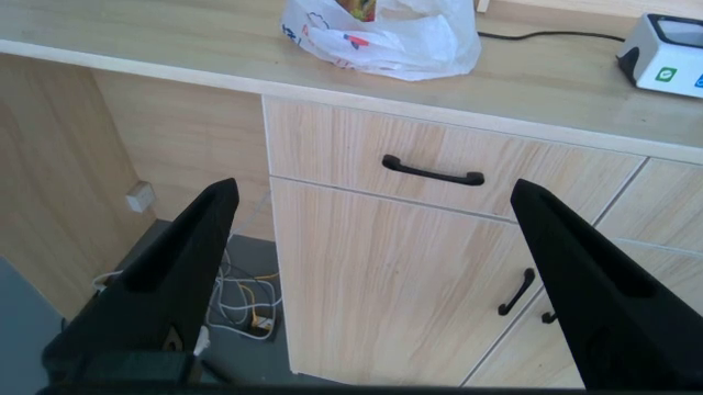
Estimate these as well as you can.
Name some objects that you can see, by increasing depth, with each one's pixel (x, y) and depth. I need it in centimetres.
- white plastic bag: [406, 40]; 38.4 cm
- wooden cabinet: [664, 204]; 43.8 cm
- wooden cabinet: [322, 144]; 47.2 cm
- wooden cabinet: [376, 290]; 67.2 cm
- wooden cabinet: [534, 353]; 71.9 cm
- white wall socket: [142, 195]; 127.9 cm

